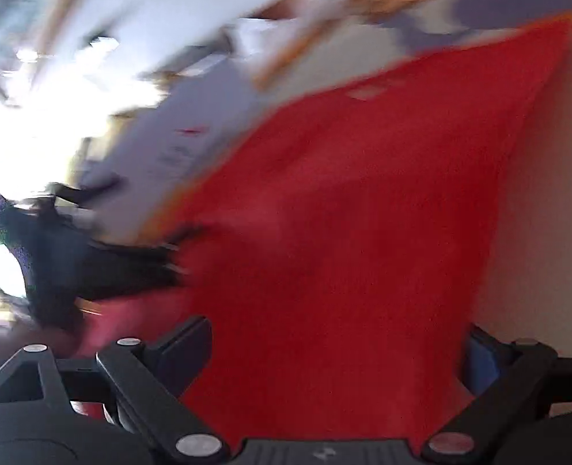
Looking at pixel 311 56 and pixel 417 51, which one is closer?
pixel 417 51

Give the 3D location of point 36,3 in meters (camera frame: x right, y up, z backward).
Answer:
(-1.046, 0.907, -1.344)

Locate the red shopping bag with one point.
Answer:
[361,216]

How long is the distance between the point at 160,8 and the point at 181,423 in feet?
4.48

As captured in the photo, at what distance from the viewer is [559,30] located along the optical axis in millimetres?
247

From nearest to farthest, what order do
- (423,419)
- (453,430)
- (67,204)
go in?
1. (453,430)
2. (423,419)
3. (67,204)

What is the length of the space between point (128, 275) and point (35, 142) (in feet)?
8.34

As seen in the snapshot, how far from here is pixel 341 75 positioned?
489mm

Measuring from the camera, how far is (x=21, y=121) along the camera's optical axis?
7.202 ft

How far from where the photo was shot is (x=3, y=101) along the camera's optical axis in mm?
2100

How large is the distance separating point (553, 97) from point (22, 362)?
0.911 ft

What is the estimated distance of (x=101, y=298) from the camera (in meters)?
0.30

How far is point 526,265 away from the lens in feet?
0.51

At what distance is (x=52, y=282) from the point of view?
303 millimetres

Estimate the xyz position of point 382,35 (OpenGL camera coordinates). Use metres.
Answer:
(0.123, 0.260, -0.512)

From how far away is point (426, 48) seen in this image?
0.39 meters

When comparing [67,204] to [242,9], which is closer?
[67,204]

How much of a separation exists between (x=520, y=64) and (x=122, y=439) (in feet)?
0.94
